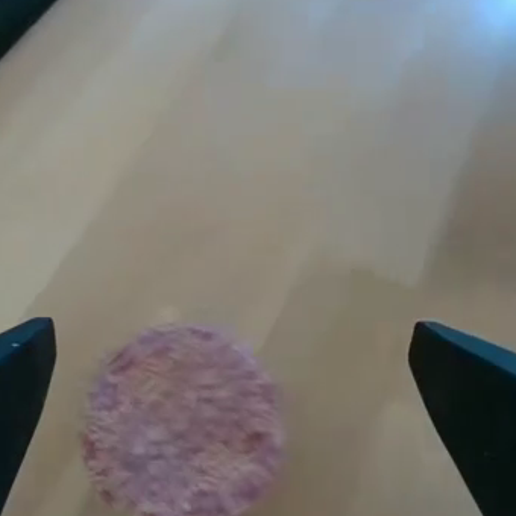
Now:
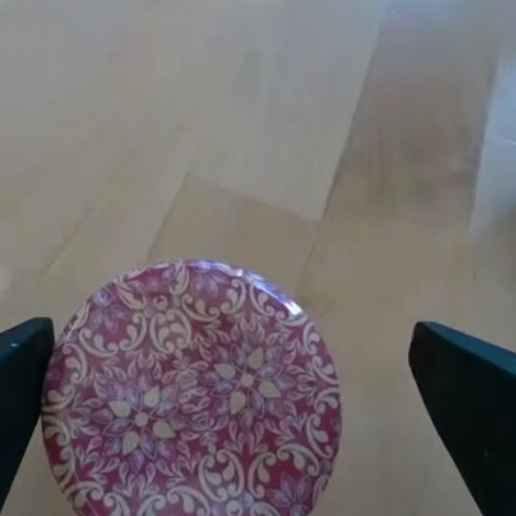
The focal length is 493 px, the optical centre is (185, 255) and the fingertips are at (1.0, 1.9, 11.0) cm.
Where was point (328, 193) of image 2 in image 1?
[424, 262]
